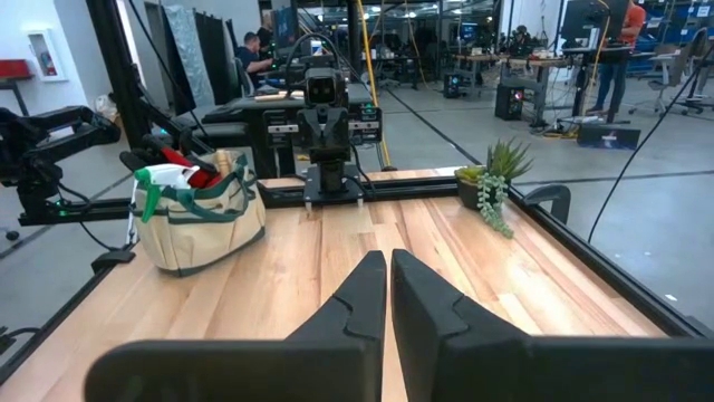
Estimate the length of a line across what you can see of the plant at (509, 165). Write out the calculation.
Real size ≈ 8.1 cm
Endpoints: (509, 141), (509, 182)
Apparent size = 182 − 141 = 41 px
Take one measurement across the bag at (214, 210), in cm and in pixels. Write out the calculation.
Real size ≈ 18.0 cm
Endpoints: (141, 239), (258, 194)
Apparent size = √((258 − 141)² + (239 − 194)²) = 125 px
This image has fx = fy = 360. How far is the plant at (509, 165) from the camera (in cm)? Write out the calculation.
Depth = focal length × real size / apparent size = 360 × 8.1 / 41 = 71.1 cm
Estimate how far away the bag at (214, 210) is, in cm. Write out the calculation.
Depth = focal length × real size / apparent size = 360 × 18.0 / 125 = 51.8 cm
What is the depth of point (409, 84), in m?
6.797
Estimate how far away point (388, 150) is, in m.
4.113
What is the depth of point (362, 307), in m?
0.068
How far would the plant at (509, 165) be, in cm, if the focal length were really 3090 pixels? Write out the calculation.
Depth = focal length × real size / apparent size = 3090 × 8.1 / 41 = 610.5 cm
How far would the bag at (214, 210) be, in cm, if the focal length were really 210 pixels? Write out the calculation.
Depth = focal length × real size / apparent size = 210 × 18.0 / 125 = 30.2 cm
